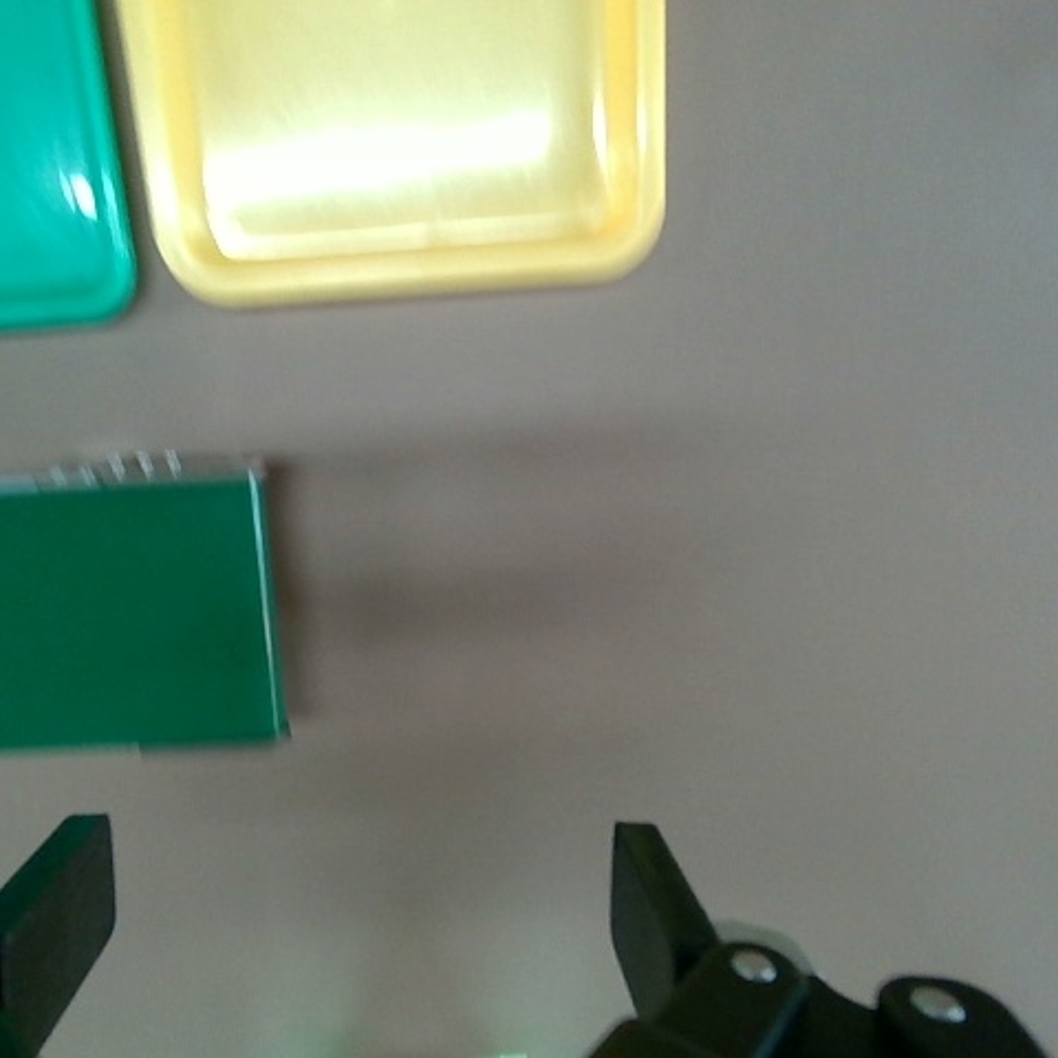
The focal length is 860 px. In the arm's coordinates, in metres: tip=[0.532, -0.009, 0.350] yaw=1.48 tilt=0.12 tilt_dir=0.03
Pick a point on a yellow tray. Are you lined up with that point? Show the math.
Yellow tray: pixel (344, 148)
Going straight down, the gripper lands at: (393, 498)
Error right in the image ≈ -0.021 m
Error up in the image ≈ 0.192 m
Image right, in the arm's axes = (cos(yaw), sin(yaw)) = (cos(1.48), sin(1.48)) = (0.091, 0.996)
Image up, in the arm's axes = (-sin(yaw), cos(yaw)) = (-0.996, 0.091)
Move = error right × image right + error up × image up = -0.021 × (0.091, 0.996) + 0.192 × (-0.996, 0.091) = (-0.193, -0.003) m
Goal = tip + move = (0.532, -0.009) + (-0.193, -0.003) = (0.339, -0.012) m
Length of the move = √((-0.193)² + (-0.003)²) = 0.193 m
Lined up (within 0.02 m)? 0.193 ≥ 0.02, so no
